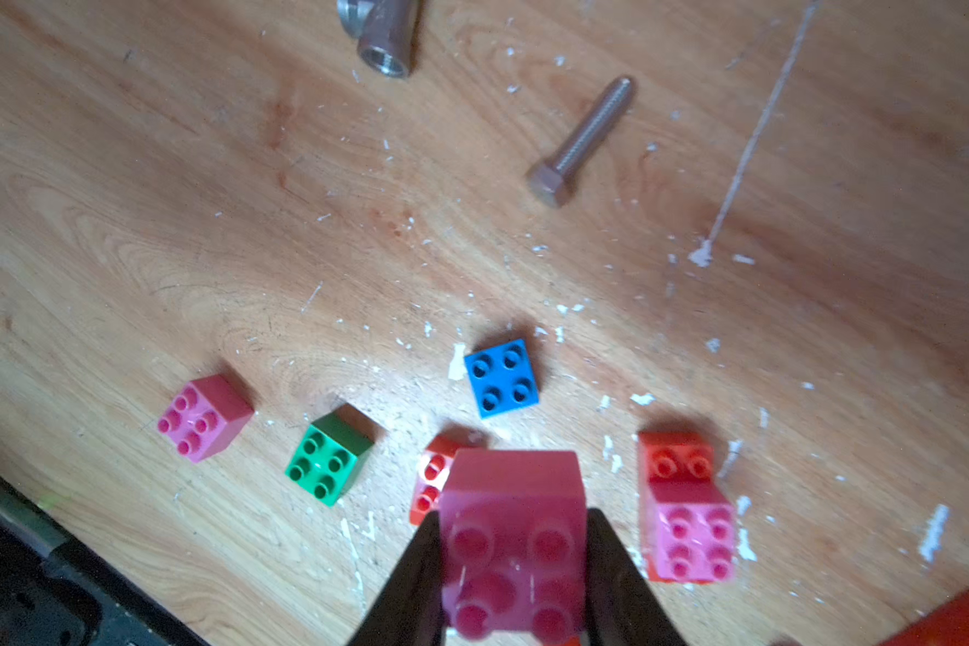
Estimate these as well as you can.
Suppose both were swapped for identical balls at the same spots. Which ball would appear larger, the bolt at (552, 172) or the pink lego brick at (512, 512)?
The pink lego brick.
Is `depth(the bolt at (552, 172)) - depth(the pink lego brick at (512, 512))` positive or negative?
Positive.
